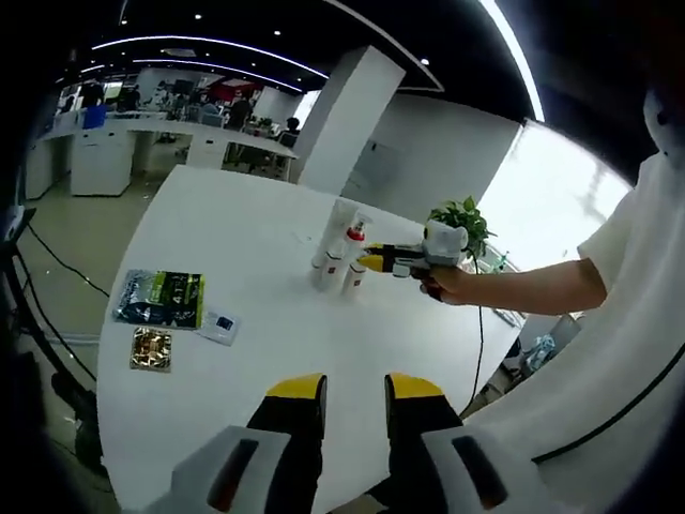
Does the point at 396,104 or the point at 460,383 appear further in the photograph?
the point at 396,104

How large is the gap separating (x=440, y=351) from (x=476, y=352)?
165mm

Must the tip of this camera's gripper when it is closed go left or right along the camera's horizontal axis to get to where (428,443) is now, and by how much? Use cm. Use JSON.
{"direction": "right", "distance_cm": 2.7}

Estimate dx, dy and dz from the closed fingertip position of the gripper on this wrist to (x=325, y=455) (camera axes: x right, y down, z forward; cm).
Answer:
(-2.9, 16.9, 7.9)

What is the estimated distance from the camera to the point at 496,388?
1501 millimetres

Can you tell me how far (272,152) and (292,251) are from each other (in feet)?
6.634

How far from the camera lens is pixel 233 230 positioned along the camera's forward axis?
1.651 ft

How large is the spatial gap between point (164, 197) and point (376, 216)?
3.464 ft

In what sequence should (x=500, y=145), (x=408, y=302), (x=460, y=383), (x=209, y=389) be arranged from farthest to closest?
(x=500, y=145), (x=408, y=302), (x=460, y=383), (x=209, y=389)

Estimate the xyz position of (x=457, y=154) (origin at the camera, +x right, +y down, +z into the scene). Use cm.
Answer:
(134.0, -149.7, 239.2)

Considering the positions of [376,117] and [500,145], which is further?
[376,117]

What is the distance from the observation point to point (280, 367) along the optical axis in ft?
0.936

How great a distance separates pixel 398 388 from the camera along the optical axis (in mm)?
93

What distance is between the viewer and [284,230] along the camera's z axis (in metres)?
0.623

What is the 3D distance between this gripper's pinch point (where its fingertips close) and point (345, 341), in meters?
0.271

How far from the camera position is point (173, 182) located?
0.555m

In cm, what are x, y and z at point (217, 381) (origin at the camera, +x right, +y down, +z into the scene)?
(-16.7, 13.6, 22.0)

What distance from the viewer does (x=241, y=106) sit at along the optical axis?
110.79 inches

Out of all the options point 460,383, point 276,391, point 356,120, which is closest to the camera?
point 276,391

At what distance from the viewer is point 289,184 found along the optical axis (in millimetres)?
1073

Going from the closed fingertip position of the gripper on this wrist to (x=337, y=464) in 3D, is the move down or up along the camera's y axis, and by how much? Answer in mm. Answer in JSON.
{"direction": "down", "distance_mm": 179}

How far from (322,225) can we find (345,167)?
234.8 centimetres

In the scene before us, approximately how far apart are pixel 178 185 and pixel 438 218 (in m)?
1.246

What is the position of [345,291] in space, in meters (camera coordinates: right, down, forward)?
(-0.017, 0.044, 0.501)

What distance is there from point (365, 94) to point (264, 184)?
2.271 m

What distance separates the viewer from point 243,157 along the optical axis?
2.682 m
